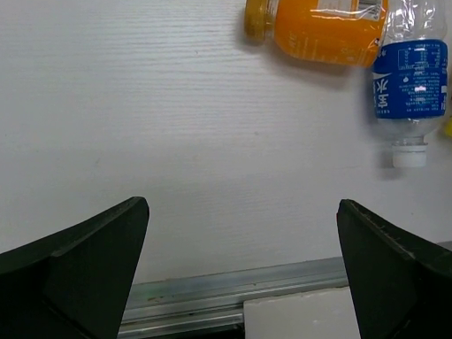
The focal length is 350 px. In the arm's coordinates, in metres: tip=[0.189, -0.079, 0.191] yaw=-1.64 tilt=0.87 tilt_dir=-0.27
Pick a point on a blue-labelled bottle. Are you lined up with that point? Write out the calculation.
Blue-labelled bottle: pixel (410, 84)
Going straight down, the gripper lands at: (204, 178)
Offset right in the image: about 0.176 m
Offset up in the image: about 0.084 m
Image right, in the arm's axes = (cos(yaw), sin(yaw)) = (cos(-1.64), sin(-1.64)) = (-0.069, -0.998)
Image up, in the arm's axes = (-sin(yaw), cos(yaw)) = (0.998, -0.069)
Move = offset right * image right + offset up * image up = 0.176 * (-0.069, -0.998) + 0.084 * (0.998, -0.069) = (0.072, -0.181) m
Goal = tip + move = (0.189, -0.079) + (0.072, -0.181) = (0.261, -0.260) m
Distance to move = sqrt(0.072^2 + (-0.181)^2) = 0.195 m
Lined up (within 0.02 m)? 0.195 >= 0.02, so no
